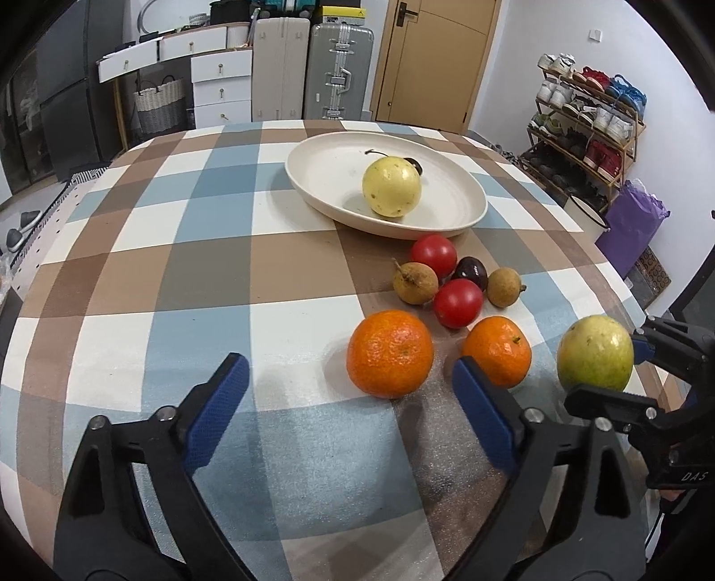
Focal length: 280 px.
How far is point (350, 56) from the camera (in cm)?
113.0
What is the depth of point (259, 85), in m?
1.182
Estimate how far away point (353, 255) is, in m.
0.197
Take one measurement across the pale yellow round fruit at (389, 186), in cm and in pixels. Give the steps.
Actual size: about 4.6 cm
Edge pixels: (362, 186), (421, 186)
Size in pixels = 421 - 362 = 59 px
